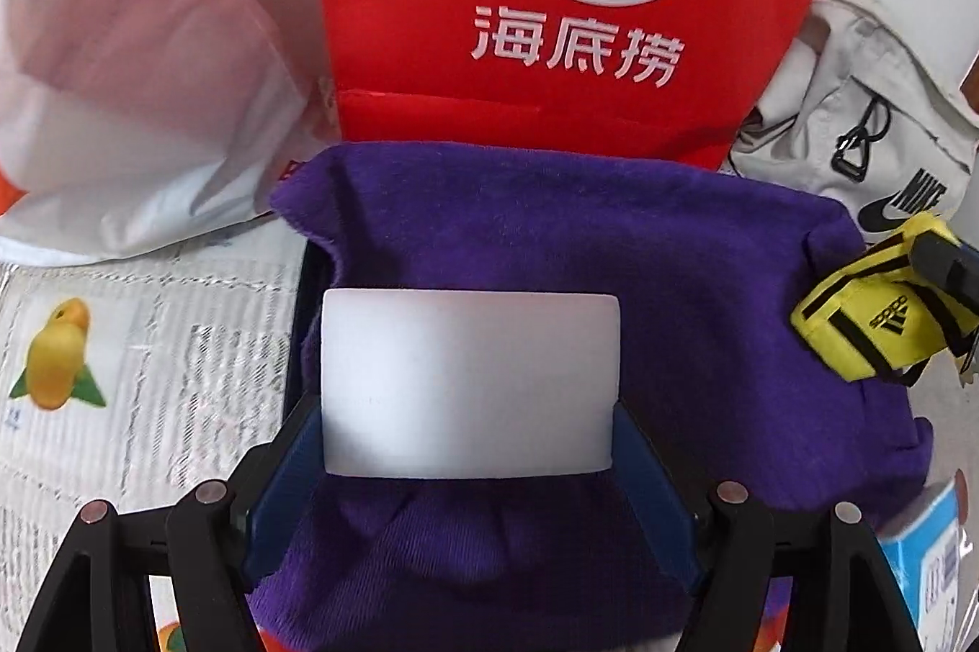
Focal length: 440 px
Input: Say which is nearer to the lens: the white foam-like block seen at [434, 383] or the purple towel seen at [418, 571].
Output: the white foam-like block
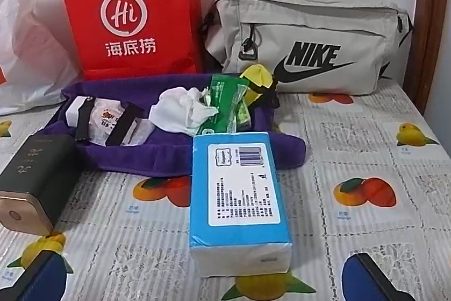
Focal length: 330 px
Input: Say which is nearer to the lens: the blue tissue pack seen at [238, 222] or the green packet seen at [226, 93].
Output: the blue tissue pack
